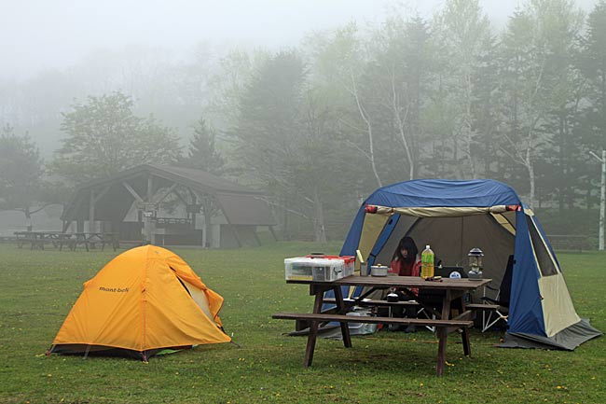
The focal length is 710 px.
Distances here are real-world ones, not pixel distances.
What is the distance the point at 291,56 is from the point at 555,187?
754 inches

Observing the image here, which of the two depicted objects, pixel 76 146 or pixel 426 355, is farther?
pixel 76 146

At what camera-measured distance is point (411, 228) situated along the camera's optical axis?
11.3 meters

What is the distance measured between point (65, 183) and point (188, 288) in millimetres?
45041

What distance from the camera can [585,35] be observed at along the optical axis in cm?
4231

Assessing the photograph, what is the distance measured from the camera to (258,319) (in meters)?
10.6

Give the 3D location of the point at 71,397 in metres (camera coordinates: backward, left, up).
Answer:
(-5.88, 1.93, -1.62)

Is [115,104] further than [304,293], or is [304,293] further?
[115,104]

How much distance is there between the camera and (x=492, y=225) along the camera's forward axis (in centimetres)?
1106

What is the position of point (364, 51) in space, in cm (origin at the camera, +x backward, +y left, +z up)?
(-4750, -417, 1008)

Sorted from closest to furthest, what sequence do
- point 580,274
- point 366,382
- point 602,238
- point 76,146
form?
point 366,382 < point 580,274 < point 602,238 < point 76,146

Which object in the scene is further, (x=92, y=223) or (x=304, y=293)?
(x=92, y=223)

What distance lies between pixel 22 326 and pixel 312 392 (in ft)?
17.9

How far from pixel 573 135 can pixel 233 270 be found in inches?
1109

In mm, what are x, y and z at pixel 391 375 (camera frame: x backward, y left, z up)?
(-6742, -840, -1654)

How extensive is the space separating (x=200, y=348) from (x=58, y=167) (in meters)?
40.4

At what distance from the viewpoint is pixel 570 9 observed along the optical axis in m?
40.9

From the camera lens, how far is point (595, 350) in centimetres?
827

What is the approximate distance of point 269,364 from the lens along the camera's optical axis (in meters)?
7.27

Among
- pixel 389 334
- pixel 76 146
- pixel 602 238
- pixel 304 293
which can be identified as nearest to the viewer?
pixel 389 334

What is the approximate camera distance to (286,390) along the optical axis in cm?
608

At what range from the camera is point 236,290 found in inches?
579

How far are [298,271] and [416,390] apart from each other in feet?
5.56
